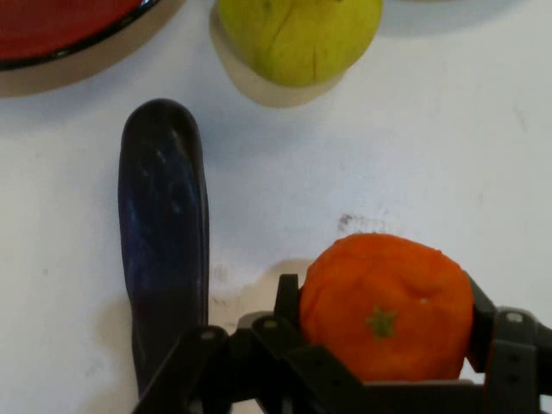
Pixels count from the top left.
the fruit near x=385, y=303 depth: 0.143 m
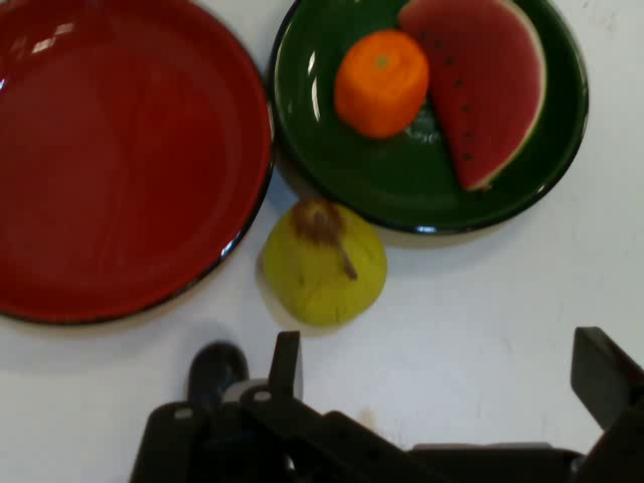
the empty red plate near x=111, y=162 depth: 0.430 m
